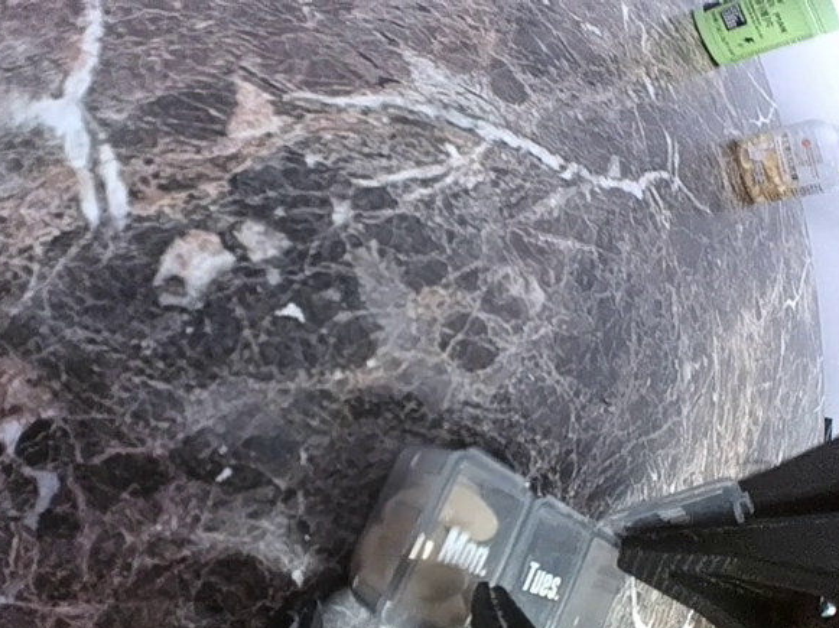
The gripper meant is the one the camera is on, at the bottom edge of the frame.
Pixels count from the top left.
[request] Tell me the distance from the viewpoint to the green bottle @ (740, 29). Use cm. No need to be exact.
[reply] 23 centimeters or so.
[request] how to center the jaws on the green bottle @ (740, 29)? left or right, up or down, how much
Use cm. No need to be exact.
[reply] You'd go 24 centimeters to the right and 19 centimeters up.
